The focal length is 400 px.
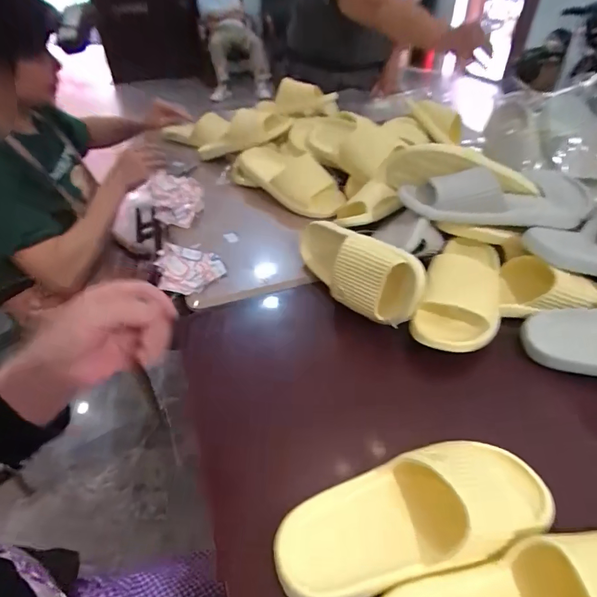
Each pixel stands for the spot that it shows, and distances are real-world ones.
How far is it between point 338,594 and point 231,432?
432 millimetres

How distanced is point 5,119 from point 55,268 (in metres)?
0.28

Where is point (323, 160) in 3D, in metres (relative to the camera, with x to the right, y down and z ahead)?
(0.055, -0.307, 0.884)

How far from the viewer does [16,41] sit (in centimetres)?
64.1

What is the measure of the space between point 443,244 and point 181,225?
0.48 meters

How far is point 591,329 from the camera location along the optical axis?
0.53 m

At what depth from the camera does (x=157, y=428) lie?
1247 mm

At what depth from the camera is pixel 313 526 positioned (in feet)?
1.13

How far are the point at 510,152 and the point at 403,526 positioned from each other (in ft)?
2.64

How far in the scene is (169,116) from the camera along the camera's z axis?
1.04 metres

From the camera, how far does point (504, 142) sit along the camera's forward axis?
2.782 feet

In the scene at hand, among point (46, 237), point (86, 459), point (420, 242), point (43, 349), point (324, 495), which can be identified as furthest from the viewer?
point (86, 459)

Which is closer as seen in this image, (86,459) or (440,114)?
(440,114)

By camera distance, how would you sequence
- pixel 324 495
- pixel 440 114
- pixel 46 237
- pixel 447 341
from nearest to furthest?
1. pixel 324 495
2. pixel 447 341
3. pixel 46 237
4. pixel 440 114

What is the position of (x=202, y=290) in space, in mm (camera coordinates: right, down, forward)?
(-153, -12, 634)

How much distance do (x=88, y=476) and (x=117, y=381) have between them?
11.16 inches

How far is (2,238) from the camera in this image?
2.440ft

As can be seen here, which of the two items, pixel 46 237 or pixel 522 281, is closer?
pixel 522 281

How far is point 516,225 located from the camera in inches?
24.01

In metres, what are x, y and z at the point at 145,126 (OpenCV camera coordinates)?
(-0.407, -0.456, 1.059)

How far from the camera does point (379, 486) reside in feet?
1.25

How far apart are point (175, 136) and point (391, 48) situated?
0.99 metres

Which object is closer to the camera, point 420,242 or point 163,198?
point 420,242
